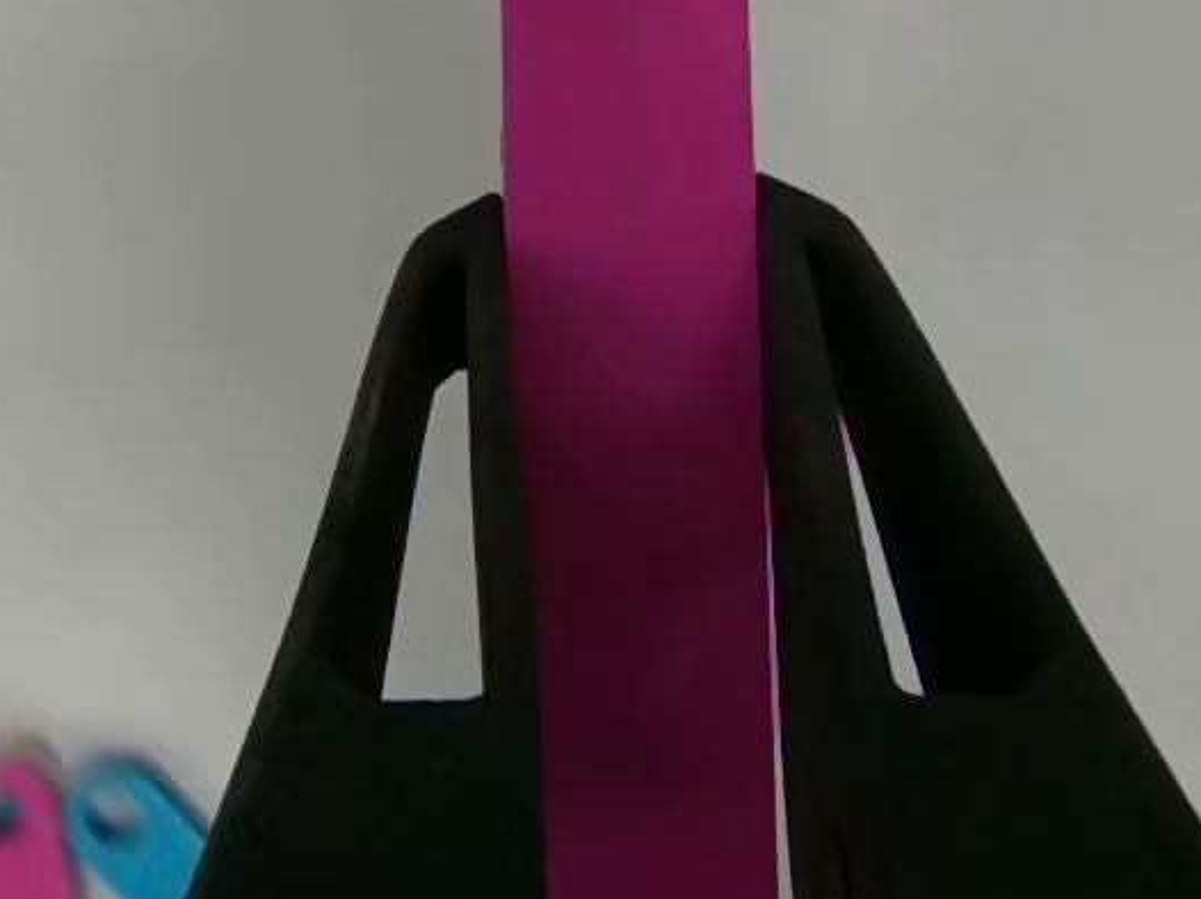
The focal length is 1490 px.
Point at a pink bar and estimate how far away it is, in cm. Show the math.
Pixel: (626, 44)
Endpoints: (508, 231), (754, 223)
Size in pixels = √((754 − 508)² + (231 − 223)²) = 246 px
Real size ≈ 2.0 cm
Distance from the camera = focal length × real size / size in pixels = 1490 × 2.0 / 246 = 12.1 cm
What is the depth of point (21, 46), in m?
0.292
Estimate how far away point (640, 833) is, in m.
0.122
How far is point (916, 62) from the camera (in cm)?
32.5
